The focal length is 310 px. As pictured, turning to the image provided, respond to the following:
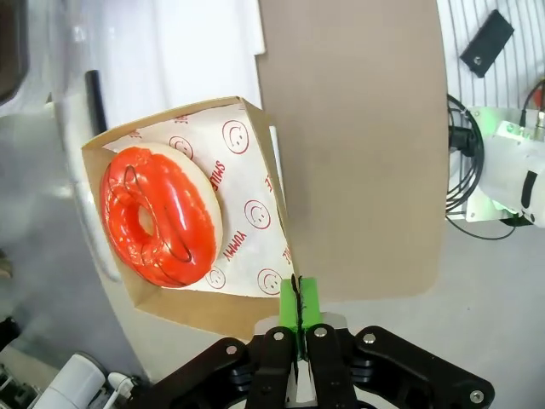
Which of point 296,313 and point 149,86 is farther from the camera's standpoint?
point 149,86

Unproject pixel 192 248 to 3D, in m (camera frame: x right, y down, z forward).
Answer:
(-0.040, 0.020, 0.162)

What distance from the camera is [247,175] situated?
0.160 m

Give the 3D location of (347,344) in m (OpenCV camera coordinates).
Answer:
(0.028, 0.048, 0.101)

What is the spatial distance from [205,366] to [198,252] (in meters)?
0.077

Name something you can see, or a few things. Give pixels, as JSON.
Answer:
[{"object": "red donut", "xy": [160, 216]}]

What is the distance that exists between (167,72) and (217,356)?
0.400 metres

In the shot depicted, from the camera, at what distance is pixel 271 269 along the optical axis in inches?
7.16

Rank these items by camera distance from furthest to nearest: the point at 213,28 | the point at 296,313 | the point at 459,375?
the point at 213,28 > the point at 296,313 > the point at 459,375

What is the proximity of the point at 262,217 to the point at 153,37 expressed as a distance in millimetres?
359

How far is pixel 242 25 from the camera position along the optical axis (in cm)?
36.4

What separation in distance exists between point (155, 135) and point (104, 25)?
348mm

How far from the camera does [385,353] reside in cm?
9.0

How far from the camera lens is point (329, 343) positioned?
0.316ft

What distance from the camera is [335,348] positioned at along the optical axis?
3.69 inches

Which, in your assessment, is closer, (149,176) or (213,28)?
(149,176)

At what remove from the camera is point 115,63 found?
383 mm

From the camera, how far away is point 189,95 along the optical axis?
40.1 centimetres
